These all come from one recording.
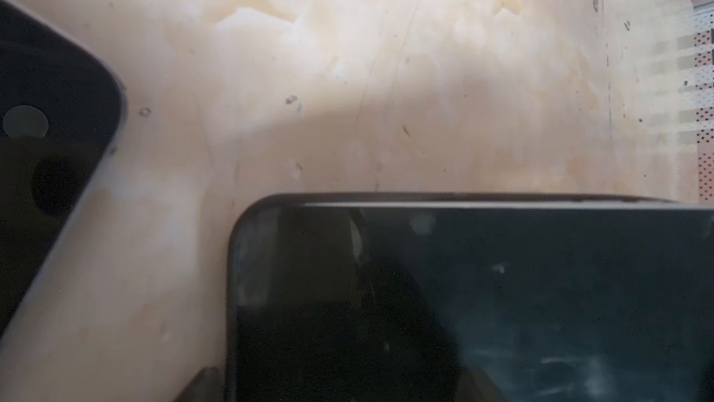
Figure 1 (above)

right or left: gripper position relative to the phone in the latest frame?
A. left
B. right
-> A
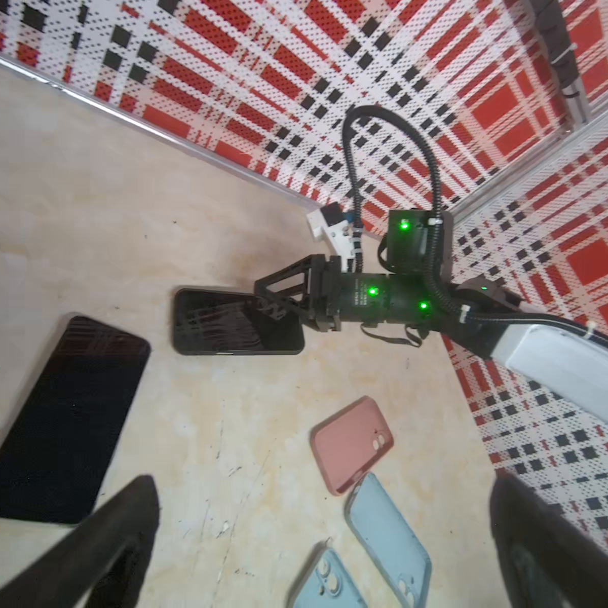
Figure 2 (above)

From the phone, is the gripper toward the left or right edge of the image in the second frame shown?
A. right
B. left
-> A
